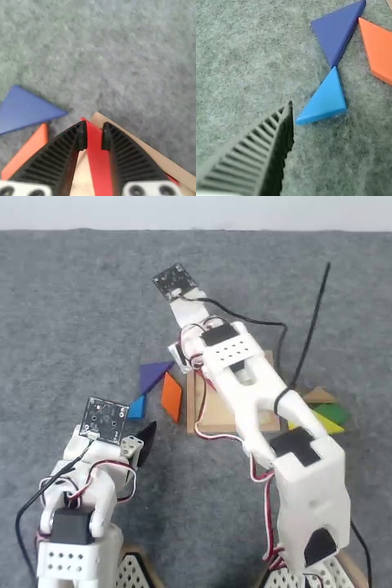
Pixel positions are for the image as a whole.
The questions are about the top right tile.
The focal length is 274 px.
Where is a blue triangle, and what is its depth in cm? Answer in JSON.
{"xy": [324, 101], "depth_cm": 18.0}
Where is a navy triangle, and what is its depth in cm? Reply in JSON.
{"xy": [338, 28], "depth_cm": 21.1}
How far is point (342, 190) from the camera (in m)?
0.162
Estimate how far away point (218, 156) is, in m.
0.089
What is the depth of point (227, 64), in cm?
22.0
